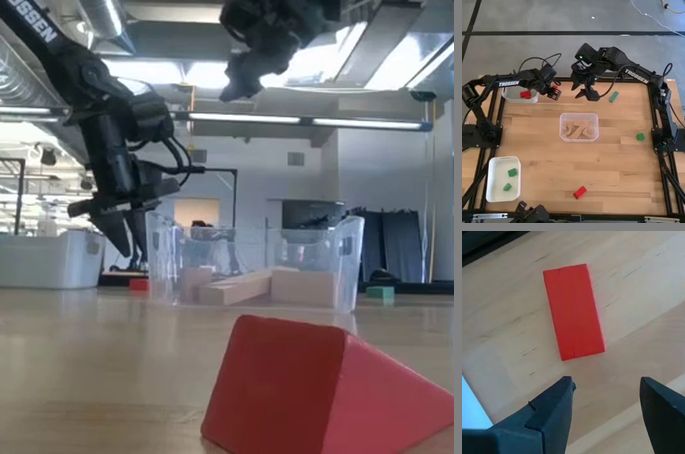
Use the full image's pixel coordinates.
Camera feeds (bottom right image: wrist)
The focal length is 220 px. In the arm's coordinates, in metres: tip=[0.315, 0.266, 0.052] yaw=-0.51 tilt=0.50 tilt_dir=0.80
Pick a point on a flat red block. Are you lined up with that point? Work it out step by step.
Flat red block: pixel (573, 311)
Going straight down, the gripper lands at: (589, 386)
Error right in the image ≈ -0.014 m
Error up in the image ≈ 0.049 m
Image right, in the arm's axes = (cos(yaw), sin(yaw)) = (cos(-0.51), sin(-0.51)) = (0.873, -0.488)
Image up, in the arm's axes = (-sin(yaw), cos(yaw)) = (0.488, 0.873)
Move = error right * image right + error up * image up = -0.014 * (0.873, -0.488) + 0.049 * (0.488, 0.873) = (0.012, 0.050) m
New position = tip + move = (0.315, 0.266) + (0.012, 0.050) = (0.327, 0.316) m
Distance to move = sqrt(0.012^2 + 0.050^2) = 0.051 m
Lined up (within 0.02 m)? 0.051 >= 0.02, so no
